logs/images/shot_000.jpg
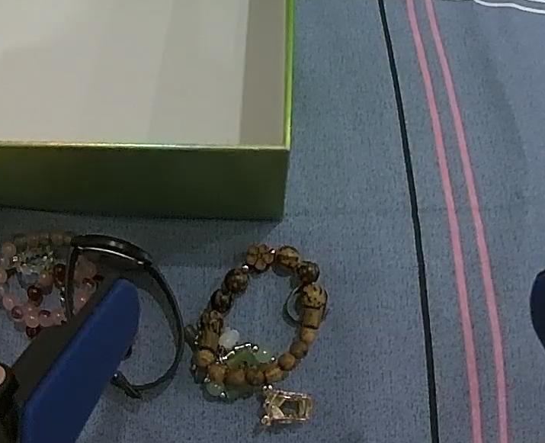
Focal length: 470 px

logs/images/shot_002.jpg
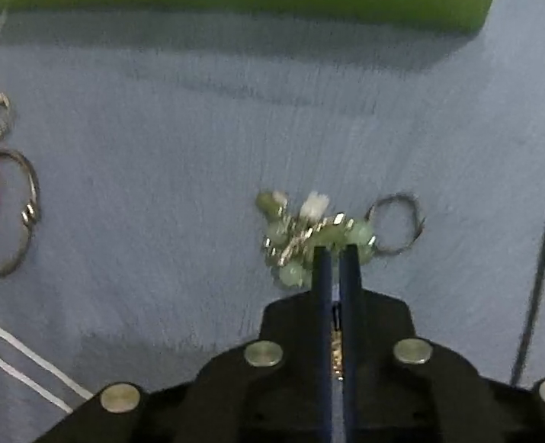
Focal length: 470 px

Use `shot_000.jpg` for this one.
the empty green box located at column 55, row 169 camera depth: 21 cm
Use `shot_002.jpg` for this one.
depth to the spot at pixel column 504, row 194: 15 cm
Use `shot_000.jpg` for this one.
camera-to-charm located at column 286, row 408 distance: 23 cm
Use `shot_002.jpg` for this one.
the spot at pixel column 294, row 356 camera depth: 9 cm
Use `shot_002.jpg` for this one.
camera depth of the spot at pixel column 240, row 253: 17 cm
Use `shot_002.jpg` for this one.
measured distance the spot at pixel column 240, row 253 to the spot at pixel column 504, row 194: 10 cm
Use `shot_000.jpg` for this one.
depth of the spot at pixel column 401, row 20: 30 cm
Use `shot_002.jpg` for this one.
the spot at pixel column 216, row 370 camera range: 8 cm
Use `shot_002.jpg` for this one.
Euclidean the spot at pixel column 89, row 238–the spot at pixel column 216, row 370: 13 cm
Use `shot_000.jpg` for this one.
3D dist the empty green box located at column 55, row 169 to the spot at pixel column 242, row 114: 12 cm
